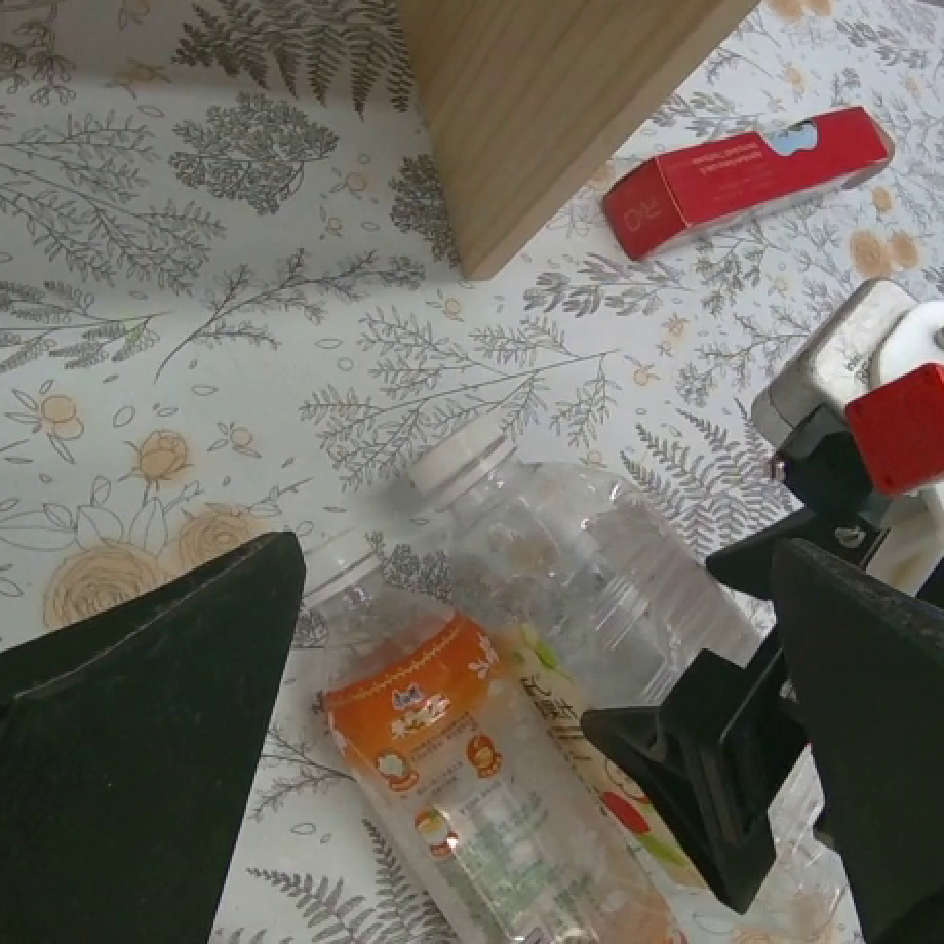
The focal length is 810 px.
(1) If you measured straight from the label at pixel (555,696) to the red box at pixel (711,183) with a ruler, what would you get (cm)? Number only.
Solution: 27.2
(2) need width of the red box at pixel (711,183)
Measure in cm. Number only.
Solution: 4.0
(3) Find the depth of the red box at pixel (711,183). Measure in cm. Number only.
Solution: 41.5
